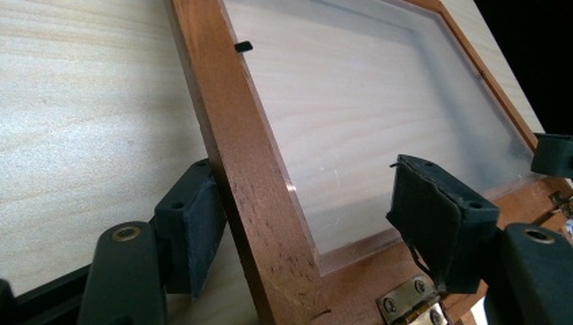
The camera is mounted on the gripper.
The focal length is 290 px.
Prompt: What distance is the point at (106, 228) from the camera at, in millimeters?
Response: 95

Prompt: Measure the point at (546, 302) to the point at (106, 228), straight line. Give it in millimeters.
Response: 112

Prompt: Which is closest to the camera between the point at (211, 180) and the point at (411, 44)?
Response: point at (211, 180)

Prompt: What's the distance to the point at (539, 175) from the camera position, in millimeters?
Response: 196

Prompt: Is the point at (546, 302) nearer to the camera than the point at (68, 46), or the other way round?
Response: point at (546, 302)

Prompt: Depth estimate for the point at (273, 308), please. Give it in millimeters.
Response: 63

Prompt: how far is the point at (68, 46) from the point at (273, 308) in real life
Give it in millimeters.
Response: 118

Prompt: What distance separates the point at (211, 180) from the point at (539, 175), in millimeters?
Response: 225

